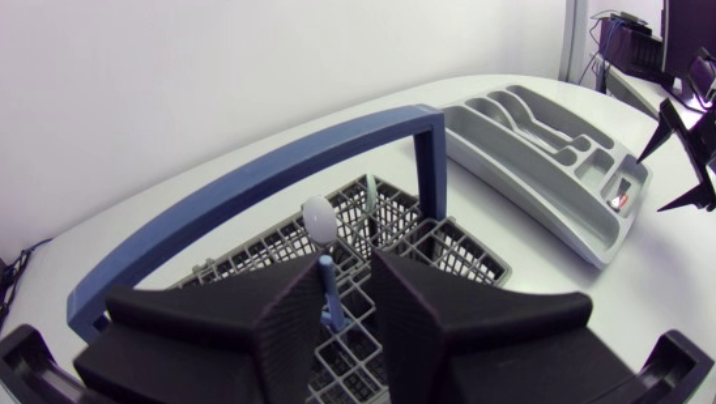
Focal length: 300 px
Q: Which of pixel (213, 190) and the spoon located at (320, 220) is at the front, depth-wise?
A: Pixel (213, 190).
